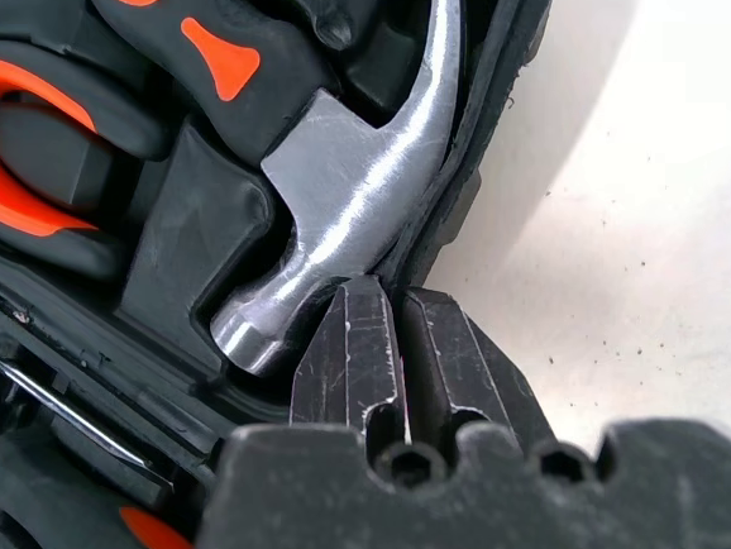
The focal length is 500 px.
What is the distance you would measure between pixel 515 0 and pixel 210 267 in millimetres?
81

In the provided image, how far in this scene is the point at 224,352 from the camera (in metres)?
0.112

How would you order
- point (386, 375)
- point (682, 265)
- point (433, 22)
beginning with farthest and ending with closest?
point (682, 265), point (433, 22), point (386, 375)

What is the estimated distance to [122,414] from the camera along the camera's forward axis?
12.3 centimetres

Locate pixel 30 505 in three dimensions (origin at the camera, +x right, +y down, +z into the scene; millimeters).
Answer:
(-89, 62, 130)

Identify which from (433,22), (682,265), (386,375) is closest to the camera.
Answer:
(386,375)

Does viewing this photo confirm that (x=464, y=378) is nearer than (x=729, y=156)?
Yes

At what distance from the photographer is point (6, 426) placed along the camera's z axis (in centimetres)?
15.8

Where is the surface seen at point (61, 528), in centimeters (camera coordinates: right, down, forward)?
(-8.0, 6.7, 12.8)

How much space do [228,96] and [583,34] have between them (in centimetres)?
8.7

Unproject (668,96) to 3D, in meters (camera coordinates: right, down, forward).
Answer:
(0.071, -0.042, 0.118)

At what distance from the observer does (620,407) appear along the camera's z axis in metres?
0.120

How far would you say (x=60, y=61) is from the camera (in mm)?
122

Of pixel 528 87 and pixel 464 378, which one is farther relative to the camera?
pixel 528 87

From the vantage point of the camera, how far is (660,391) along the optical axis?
0.118 m

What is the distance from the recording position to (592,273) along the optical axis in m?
0.122

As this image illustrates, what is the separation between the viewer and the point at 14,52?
0.124 metres

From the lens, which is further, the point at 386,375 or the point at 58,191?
the point at 58,191

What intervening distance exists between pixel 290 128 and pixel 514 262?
6.3 centimetres

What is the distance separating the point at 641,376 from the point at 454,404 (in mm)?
77

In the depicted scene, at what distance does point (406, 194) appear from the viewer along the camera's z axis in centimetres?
10.2

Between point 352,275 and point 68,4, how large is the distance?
0.099 metres

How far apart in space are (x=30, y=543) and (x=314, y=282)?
0.117 m
